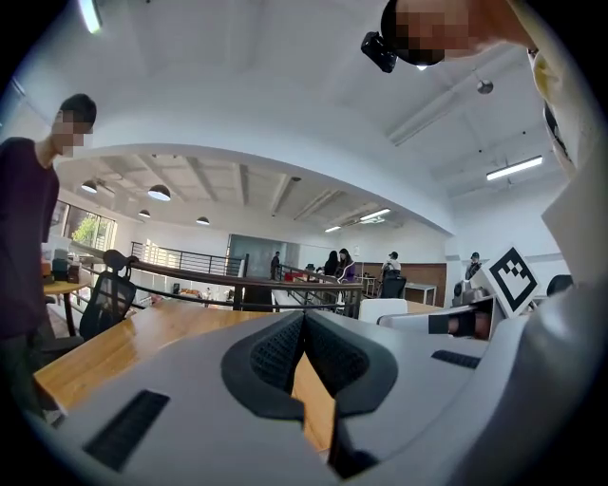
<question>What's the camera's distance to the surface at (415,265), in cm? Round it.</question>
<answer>451 cm</answer>
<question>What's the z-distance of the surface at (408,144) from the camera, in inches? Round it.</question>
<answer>92 in</answer>
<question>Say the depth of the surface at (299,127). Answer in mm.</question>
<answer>1666 mm</answer>
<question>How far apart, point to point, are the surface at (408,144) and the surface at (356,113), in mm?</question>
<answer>1322 mm</answer>
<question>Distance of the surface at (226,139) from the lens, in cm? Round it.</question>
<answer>129 cm</answer>
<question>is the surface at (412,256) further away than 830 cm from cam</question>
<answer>No</answer>
